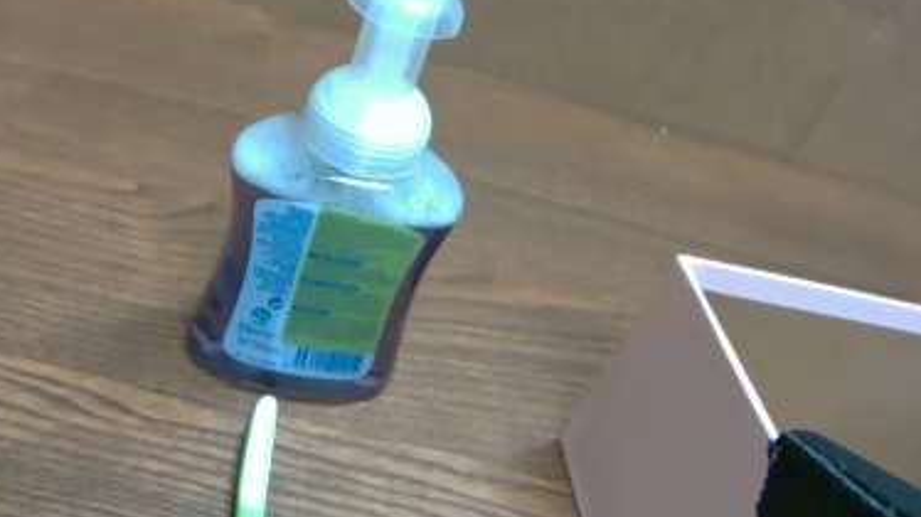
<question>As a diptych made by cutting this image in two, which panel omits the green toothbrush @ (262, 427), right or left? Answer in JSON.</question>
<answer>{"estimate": "right"}</answer>
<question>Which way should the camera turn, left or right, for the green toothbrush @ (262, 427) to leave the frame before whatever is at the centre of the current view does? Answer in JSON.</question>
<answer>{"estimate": "right"}</answer>
